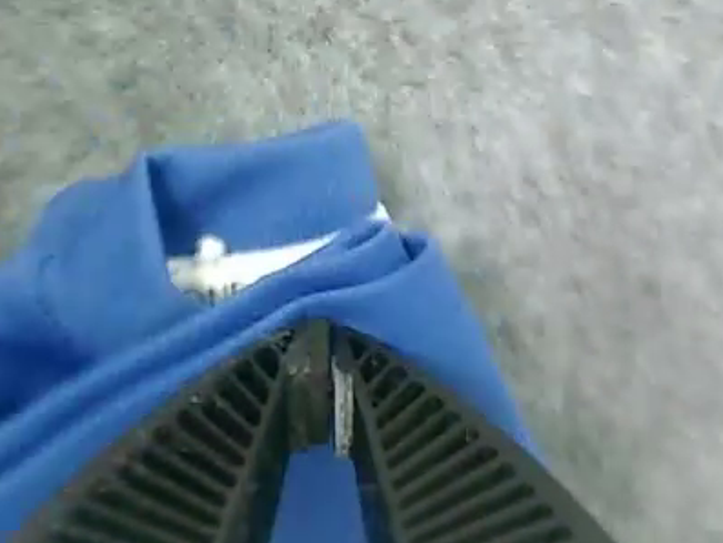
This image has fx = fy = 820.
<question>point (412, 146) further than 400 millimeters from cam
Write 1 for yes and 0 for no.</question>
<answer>0</answer>
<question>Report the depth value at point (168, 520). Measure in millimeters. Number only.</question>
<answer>90</answer>
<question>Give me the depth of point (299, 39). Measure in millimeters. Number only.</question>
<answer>160</answer>
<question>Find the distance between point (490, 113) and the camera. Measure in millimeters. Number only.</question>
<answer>170</answer>
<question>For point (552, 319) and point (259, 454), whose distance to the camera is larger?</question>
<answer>point (552, 319)</answer>
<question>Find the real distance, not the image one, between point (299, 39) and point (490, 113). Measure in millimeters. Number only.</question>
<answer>43</answer>
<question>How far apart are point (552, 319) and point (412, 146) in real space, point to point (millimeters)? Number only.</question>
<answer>47</answer>
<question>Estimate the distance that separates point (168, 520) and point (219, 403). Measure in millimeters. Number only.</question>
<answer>22</answer>
